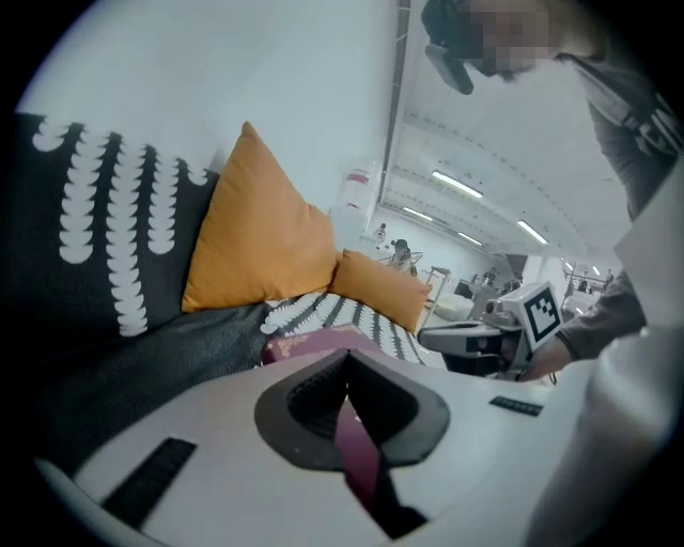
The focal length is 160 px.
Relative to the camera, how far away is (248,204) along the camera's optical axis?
0.273 meters

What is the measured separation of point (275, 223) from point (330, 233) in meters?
0.336

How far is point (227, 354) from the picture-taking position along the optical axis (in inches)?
8.31

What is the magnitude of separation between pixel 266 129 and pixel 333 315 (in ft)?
2.026

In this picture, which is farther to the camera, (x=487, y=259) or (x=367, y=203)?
(x=487, y=259)

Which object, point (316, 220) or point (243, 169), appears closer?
point (243, 169)

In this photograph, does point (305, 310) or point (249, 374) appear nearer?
point (249, 374)

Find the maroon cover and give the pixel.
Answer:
(321, 344)

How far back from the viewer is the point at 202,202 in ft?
0.768

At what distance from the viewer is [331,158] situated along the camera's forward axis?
88.8cm

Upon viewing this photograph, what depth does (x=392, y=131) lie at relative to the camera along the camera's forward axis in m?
2.218

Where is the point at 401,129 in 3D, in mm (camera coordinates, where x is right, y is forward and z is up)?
(1000, 2169, 2486)

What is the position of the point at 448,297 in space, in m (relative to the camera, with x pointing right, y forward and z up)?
(1.872, 2.580, -0.446)

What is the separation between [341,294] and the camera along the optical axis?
1.998ft

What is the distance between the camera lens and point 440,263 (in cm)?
518.1

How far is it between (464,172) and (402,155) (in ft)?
4.428

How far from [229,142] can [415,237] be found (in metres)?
5.808

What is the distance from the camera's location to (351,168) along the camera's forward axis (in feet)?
3.818
